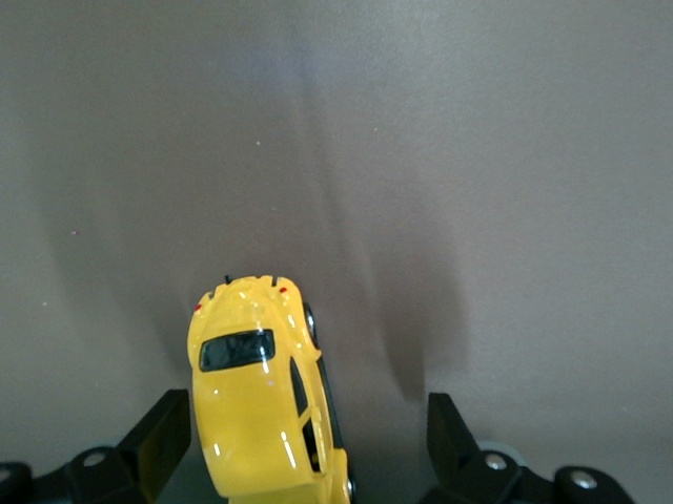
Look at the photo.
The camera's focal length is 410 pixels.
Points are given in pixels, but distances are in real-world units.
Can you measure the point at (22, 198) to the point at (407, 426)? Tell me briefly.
roughly 18.1 cm

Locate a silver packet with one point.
I can't answer that: there isn't a silver packet in the photo.

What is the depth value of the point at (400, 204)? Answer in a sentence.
It's about 15.3 cm away.

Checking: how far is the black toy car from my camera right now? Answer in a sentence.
I don't see the black toy car anywhere in the frame.

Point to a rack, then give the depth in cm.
I don't see a rack.

